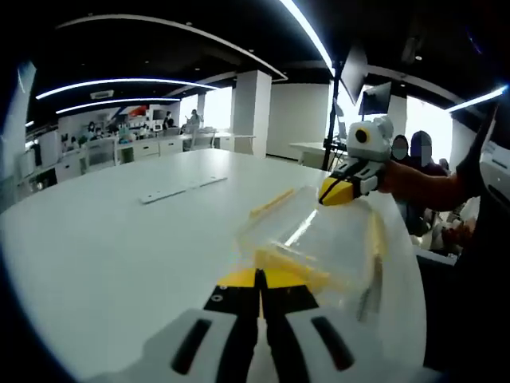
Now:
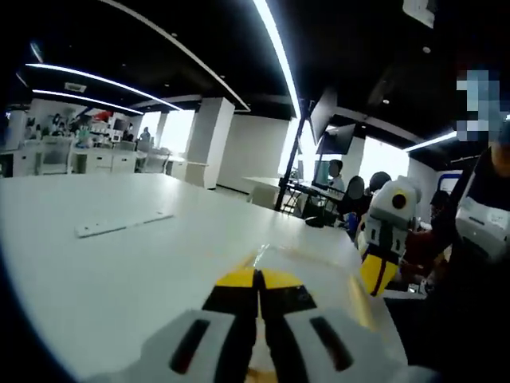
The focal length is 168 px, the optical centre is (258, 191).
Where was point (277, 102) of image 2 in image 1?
[313, 67]
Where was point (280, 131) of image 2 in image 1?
[322, 95]
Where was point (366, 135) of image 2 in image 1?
[407, 94]
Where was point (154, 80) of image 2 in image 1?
[182, 67]
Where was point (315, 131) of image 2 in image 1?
[350, 91]
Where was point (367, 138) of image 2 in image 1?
[409, 97]
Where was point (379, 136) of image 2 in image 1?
[420, 95]
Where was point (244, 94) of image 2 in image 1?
[277, 64]
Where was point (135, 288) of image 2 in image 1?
[194, 229]
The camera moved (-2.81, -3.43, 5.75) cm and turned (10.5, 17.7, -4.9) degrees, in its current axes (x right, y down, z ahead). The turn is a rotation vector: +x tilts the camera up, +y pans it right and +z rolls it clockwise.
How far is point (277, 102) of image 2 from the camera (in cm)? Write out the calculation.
Match in image 1: (313, 67)
Lens distortion: too large to triangulate
Depth: about 430.1 cm
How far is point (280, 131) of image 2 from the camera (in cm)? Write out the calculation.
Match in image 1: (322, 95)
Lens distortion: too large to triangulate
Depth: about 486.4 cm
